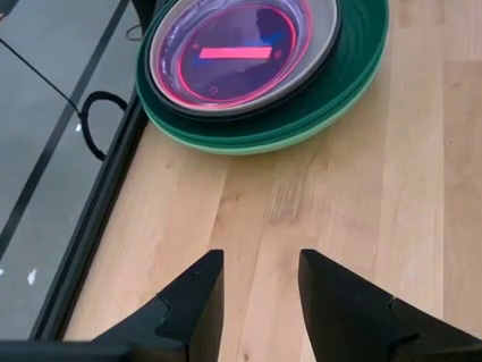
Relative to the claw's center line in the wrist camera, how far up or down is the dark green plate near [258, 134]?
6mm up.
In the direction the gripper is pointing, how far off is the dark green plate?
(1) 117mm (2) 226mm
(2)
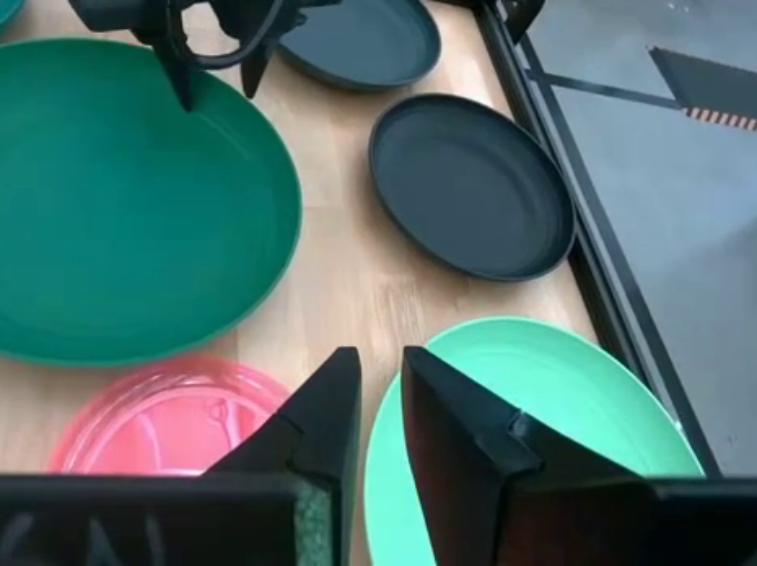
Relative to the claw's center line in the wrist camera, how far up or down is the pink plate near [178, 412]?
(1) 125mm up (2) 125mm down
(2)
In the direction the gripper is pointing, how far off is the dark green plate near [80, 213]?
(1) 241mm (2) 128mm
(1)
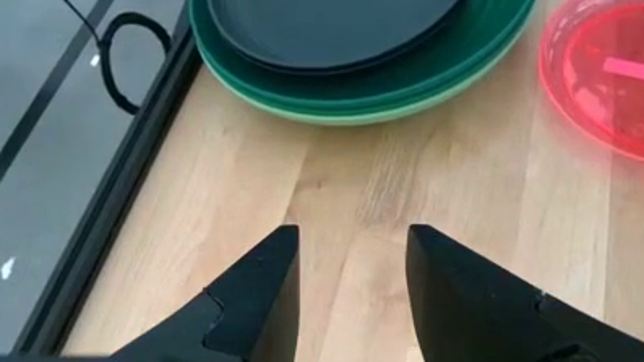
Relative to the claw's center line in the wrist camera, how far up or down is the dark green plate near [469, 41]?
17mm up.
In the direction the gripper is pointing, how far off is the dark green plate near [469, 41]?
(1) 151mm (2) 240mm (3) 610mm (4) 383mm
(2)
